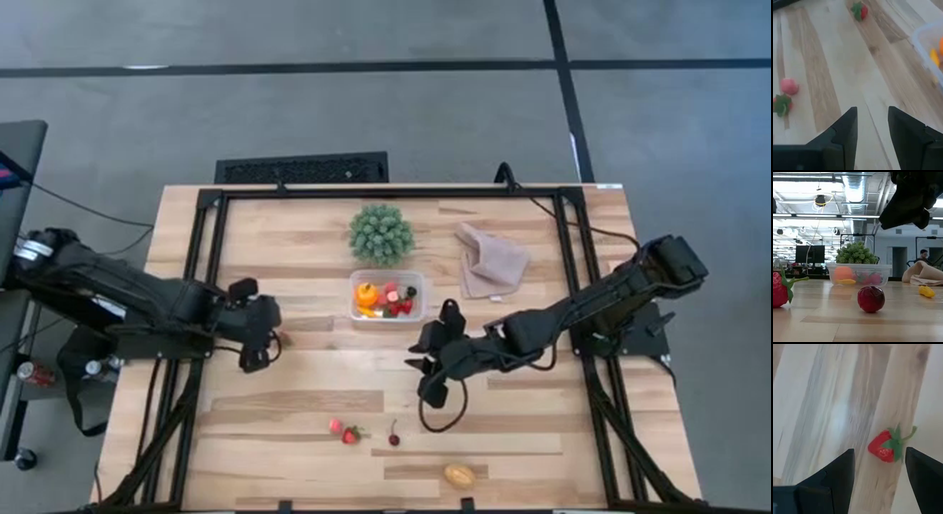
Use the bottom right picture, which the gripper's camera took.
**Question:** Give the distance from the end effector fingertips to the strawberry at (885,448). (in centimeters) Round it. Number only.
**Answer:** 6

